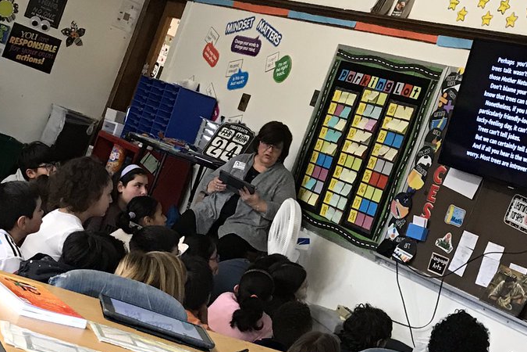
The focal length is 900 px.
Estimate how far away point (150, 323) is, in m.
2.311
